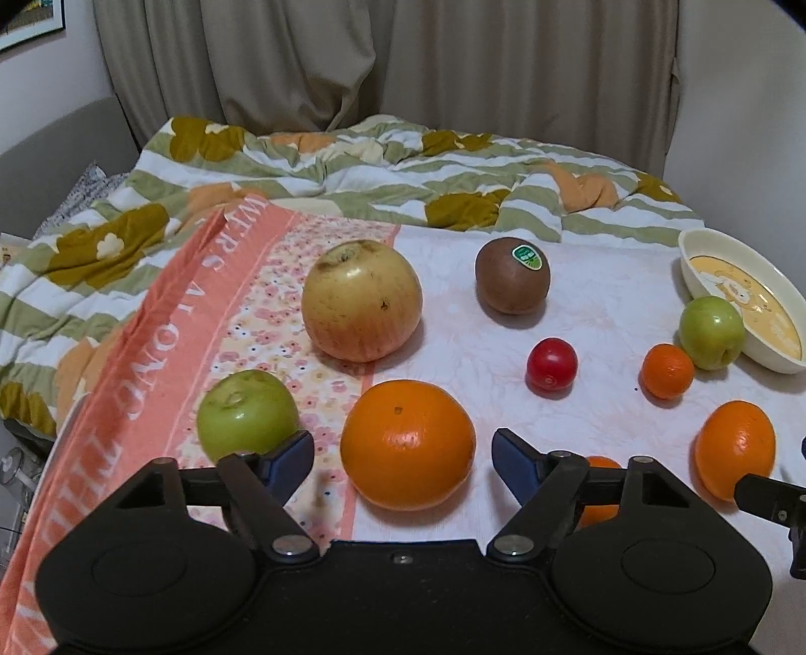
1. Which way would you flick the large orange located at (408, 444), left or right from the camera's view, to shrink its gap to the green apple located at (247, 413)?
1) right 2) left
2) left
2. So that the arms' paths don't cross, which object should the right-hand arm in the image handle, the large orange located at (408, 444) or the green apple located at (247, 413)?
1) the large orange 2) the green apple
1) the large orange
